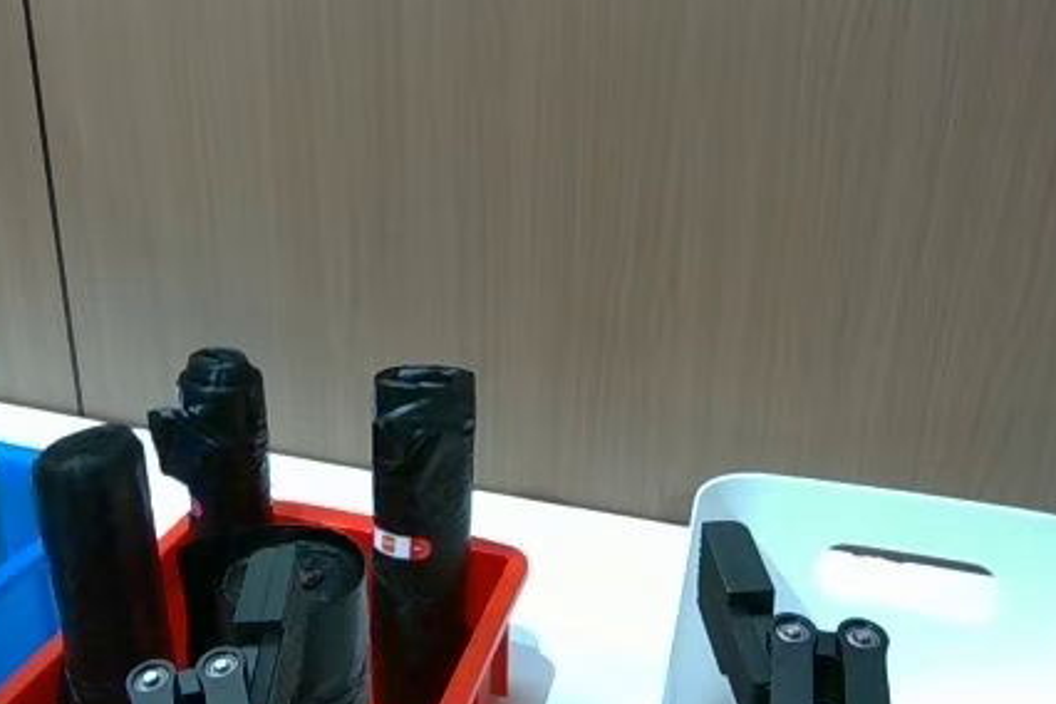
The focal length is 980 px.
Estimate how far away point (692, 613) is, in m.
0.399
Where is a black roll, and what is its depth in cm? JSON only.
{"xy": [90, 479], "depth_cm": 35.5}
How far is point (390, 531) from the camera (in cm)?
43.1
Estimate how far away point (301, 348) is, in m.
0.669
